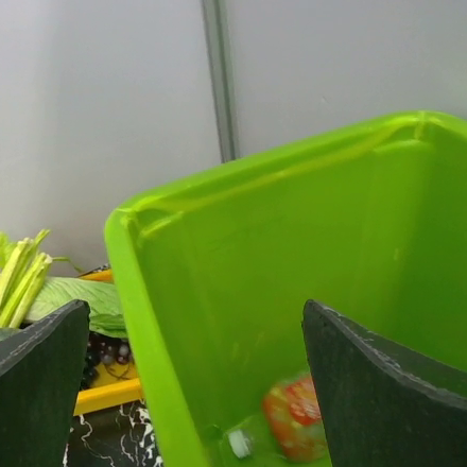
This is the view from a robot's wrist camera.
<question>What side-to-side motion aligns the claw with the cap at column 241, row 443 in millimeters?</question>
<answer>Right: 51 mm.</answer>
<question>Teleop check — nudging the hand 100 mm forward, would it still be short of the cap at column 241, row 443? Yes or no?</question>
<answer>No.</answer>
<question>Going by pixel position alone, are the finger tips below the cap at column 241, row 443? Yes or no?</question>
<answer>No.</answer>
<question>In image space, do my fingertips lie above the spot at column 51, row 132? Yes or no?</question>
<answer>No.</answer>
